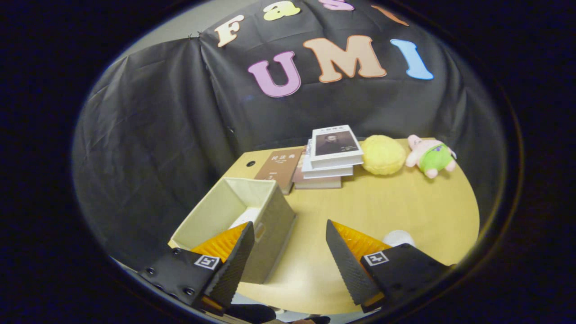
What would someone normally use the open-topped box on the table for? It is normally used for storing or carrying things.
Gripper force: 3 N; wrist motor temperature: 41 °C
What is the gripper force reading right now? The gripper force reading is 3 N.
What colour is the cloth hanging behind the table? The cloth is black.
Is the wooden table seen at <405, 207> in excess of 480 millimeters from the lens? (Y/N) N
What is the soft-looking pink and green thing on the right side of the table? A plush toy
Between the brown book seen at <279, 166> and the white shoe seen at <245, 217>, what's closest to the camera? the white shoe
